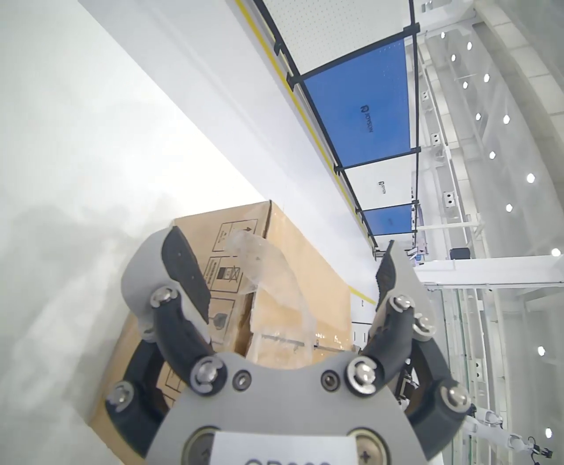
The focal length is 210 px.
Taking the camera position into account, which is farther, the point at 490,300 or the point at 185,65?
the point at 490,300

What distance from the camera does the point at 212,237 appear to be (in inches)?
9.02

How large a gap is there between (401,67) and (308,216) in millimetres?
1599

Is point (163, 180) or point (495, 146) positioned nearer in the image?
point (163, 180)

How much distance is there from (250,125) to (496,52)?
18.448ft

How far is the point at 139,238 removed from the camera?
249mm

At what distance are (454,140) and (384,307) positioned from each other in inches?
264.76

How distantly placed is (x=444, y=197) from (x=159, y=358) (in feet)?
21.605

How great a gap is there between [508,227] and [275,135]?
604.1 centimetres

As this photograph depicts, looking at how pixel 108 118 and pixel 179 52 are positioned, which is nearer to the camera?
pixel 108 118

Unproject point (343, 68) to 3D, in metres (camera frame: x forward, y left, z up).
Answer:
(1.905, -0.530, 1.537)

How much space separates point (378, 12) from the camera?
146.2 cm

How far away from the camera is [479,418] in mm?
1440

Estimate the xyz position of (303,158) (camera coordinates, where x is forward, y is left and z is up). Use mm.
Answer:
(2232, -191, 796)

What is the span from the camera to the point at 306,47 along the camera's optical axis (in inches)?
70.47

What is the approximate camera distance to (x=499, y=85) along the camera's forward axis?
3.800 meters

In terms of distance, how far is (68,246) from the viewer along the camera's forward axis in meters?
0.190

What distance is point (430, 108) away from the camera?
4546 mm

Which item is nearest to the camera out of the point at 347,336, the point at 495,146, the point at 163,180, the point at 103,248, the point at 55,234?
the point at 55,234

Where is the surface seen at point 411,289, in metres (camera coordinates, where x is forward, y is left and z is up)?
(0.087, -0.052, -0.023)

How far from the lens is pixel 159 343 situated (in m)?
0.066

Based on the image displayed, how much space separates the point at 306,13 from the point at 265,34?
1.236 feet

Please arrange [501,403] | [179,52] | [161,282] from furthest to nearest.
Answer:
[501,403] > [179,52] > [161,282]
